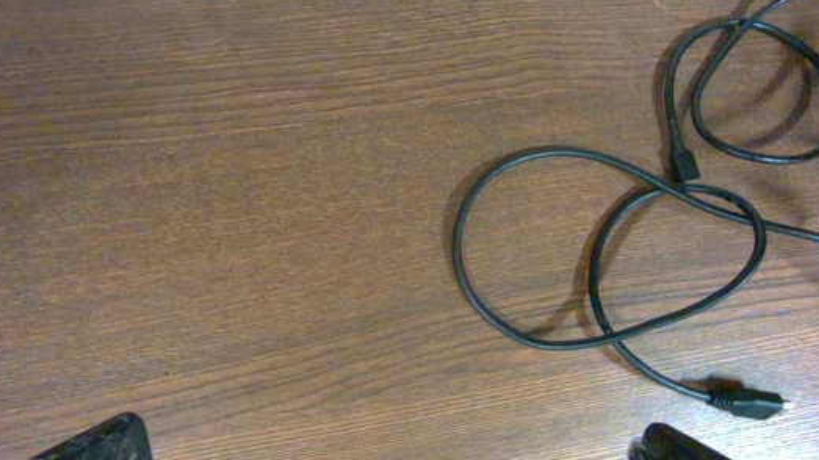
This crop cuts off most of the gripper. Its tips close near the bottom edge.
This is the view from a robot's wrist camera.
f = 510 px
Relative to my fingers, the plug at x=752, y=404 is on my right.
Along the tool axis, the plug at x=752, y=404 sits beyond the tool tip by 7.1 in.
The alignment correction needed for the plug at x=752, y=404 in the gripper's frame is 8.8 in right and 5.8 in down.
